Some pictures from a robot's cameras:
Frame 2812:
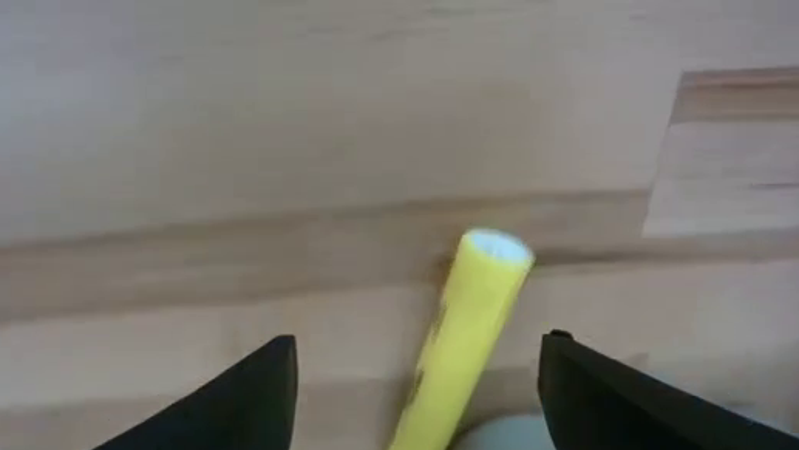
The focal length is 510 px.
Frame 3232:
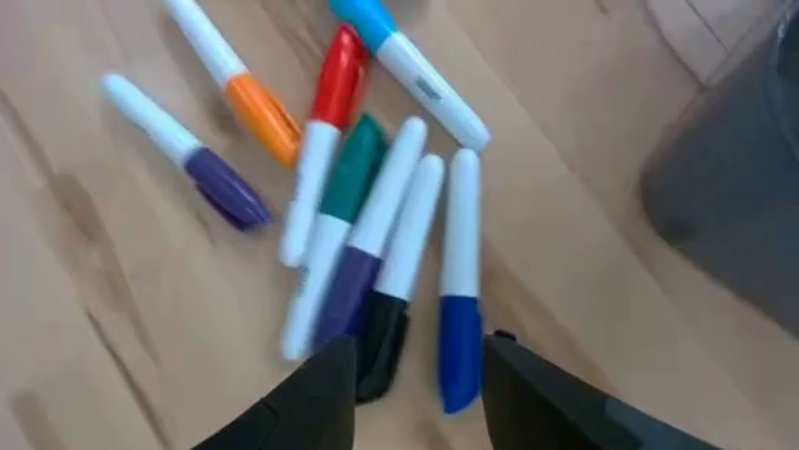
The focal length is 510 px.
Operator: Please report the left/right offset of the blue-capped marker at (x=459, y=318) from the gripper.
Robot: Right: 0.016 meters.
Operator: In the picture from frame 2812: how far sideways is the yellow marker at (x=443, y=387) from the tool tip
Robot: Right: 0.009 meters.
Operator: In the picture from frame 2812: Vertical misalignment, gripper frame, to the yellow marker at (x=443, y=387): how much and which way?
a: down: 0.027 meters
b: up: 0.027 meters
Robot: a
